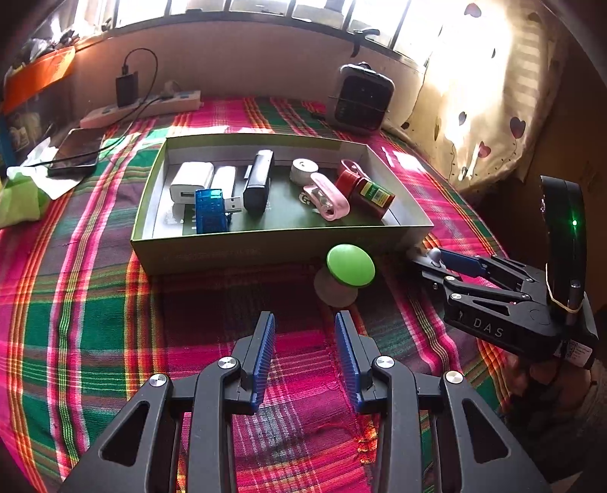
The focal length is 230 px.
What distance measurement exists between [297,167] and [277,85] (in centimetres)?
39.2

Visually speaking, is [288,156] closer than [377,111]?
Yes

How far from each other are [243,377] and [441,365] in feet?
0.499

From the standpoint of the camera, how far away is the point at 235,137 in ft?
0.708

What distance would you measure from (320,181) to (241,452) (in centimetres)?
21.2

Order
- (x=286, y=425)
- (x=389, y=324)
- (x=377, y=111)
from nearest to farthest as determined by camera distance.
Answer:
1. (x=286, y=425)
2. (x=389, y=324)
3. (x=377, y=111)

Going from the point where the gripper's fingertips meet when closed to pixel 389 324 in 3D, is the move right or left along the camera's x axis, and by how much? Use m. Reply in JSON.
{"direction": "right", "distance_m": 0.064}

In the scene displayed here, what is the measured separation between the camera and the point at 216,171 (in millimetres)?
220

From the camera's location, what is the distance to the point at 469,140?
1.462ft

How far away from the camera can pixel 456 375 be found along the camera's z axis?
0.207ft

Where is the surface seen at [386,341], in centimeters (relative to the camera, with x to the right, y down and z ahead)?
(5.9, 5.9, 15.1)

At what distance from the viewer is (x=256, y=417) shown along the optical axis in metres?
0.104

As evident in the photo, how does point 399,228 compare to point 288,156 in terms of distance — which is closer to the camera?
point 399,228

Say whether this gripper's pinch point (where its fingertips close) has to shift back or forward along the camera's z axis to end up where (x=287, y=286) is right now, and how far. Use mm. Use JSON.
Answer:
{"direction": "forward", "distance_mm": 30}

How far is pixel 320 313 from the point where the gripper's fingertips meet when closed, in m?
0.026

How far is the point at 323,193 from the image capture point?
19.9 cm

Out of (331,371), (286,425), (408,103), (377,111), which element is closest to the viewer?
(286,425)

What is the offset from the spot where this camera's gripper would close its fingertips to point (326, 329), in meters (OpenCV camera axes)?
(0.016, 0.012, 0.017)

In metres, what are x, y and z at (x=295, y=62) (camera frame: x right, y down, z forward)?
(-0.017, -0.454, 0.404)

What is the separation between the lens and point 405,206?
22.6 cm

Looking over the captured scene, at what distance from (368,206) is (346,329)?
0.485ft

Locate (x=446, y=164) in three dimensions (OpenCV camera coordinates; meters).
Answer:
(0.383, -0.250, 0.501)

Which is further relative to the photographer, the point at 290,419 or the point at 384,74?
the point at 384,74

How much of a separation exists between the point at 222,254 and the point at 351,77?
1.244 ft

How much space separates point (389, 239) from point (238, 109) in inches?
14.59

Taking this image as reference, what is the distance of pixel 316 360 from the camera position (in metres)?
0.132

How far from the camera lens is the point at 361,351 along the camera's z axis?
0.085 meters
